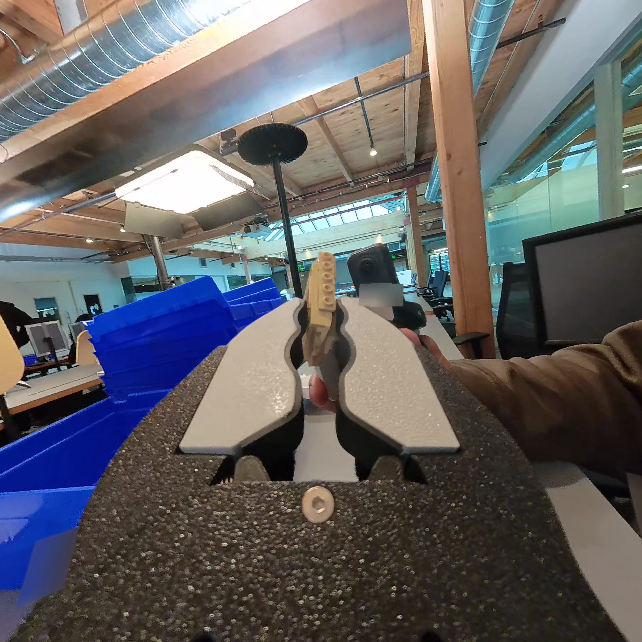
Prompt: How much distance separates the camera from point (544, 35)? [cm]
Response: 270cm.

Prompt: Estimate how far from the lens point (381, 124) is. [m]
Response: 4.30m.

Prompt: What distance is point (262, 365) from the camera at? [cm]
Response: 9cm.

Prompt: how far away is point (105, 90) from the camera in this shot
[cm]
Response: 219cm.

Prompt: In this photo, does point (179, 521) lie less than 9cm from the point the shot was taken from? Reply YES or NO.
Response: YES.

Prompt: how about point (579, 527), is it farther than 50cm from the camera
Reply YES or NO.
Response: NO.

